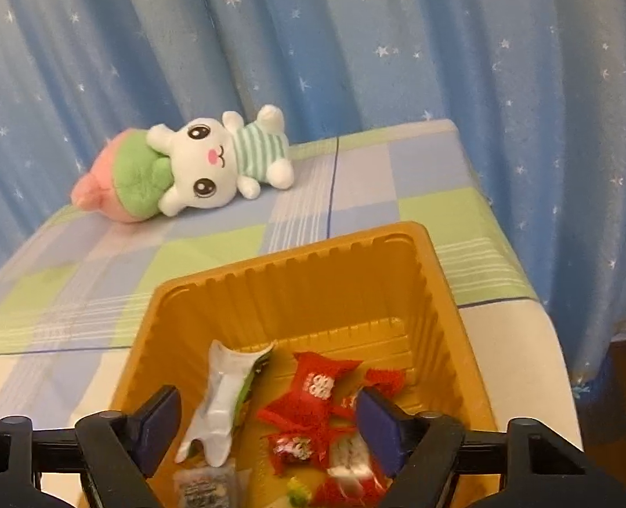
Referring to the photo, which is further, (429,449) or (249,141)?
(249,141)

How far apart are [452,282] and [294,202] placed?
0.246m

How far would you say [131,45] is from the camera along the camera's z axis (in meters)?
0.730

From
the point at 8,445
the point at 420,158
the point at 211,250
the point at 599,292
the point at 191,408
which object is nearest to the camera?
the point at 8,445

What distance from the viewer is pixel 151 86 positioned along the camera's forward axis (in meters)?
0.786

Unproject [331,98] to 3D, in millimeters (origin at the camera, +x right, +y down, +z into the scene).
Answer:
(36, -273, 734)

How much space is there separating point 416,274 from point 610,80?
567mm

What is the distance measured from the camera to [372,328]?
1.070 ft

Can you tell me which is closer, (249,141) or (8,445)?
(8,445)

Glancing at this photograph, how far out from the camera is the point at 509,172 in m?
0.773

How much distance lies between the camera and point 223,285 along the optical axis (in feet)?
1.073

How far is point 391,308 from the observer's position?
0.325m

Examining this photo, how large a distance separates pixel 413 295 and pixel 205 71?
54.3 cm

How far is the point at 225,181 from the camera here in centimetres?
54.8

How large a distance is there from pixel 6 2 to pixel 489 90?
936mm

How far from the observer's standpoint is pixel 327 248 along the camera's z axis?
315 mm

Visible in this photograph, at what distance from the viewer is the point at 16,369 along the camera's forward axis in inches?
15.97

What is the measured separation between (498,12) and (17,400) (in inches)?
34.33

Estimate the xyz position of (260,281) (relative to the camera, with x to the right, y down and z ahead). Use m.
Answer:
(-0.039, 0.020, 0.325)

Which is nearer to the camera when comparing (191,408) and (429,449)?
(429,449)

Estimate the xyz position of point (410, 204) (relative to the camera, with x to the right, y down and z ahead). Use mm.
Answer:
(103, -53, 450)

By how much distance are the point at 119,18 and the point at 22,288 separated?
0.534 metres

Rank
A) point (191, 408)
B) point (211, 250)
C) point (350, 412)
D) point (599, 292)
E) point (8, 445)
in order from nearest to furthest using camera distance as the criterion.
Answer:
1. point (8, 445)
2. point (350, 412)
3. point (191, 408)
4. point (211, 250)
5. point (599, 292)
